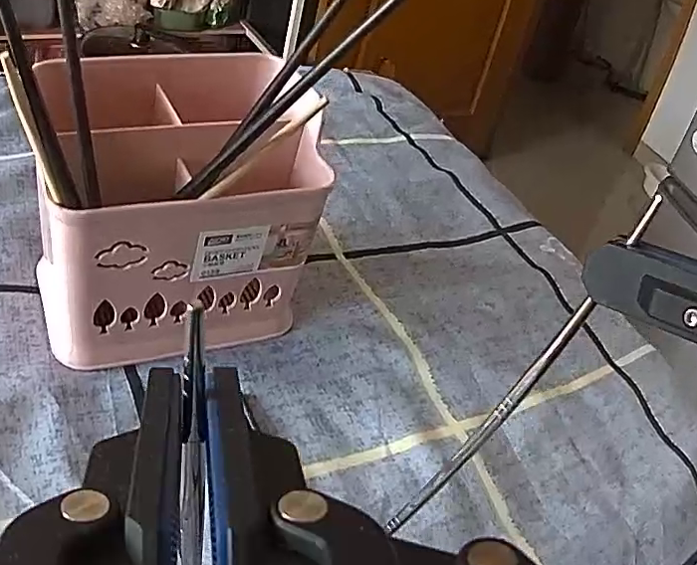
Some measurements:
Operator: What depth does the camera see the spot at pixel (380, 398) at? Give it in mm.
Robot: ~359 mm
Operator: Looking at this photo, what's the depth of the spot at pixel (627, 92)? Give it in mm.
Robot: ~3676 mm
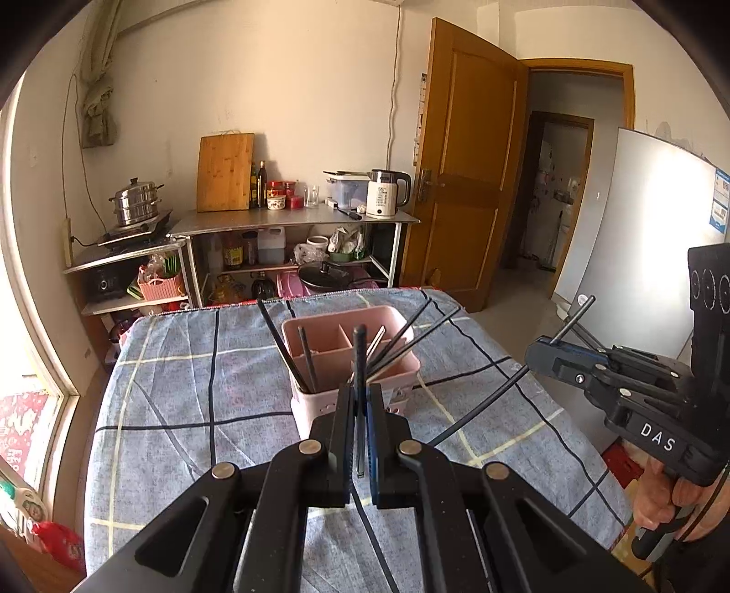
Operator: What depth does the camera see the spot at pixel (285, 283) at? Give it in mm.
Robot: ~1498 mm
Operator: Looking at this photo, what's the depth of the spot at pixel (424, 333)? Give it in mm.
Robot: ~358 mm
